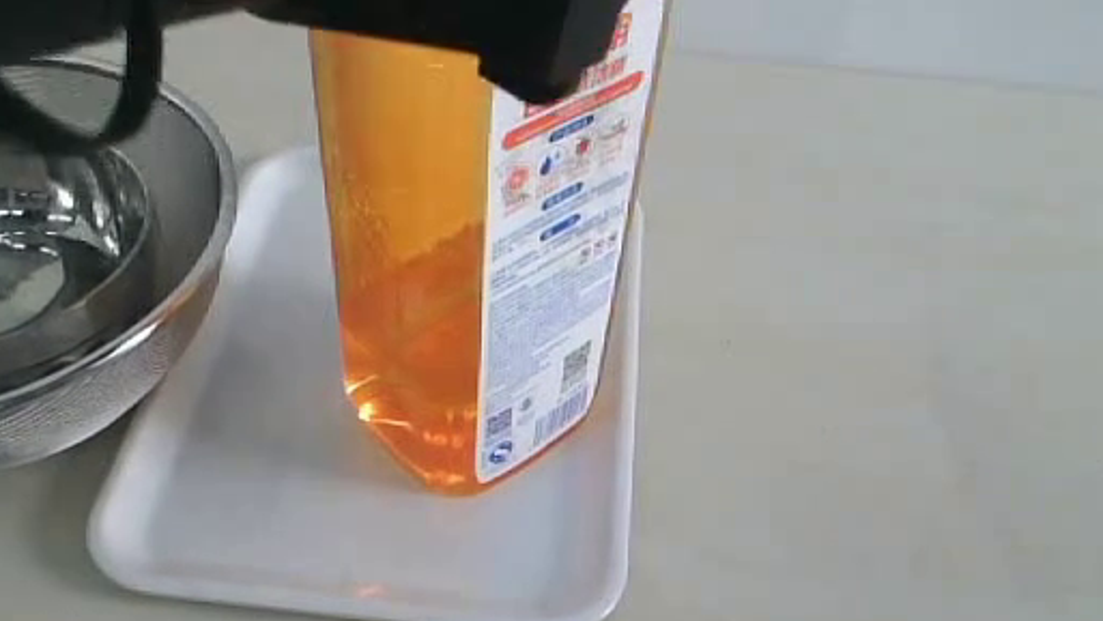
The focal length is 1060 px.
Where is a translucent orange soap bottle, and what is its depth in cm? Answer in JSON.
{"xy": [478, 203], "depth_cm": 29.3}
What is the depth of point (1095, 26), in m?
0.566
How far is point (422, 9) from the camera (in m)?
0.221
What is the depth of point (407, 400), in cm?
37.5
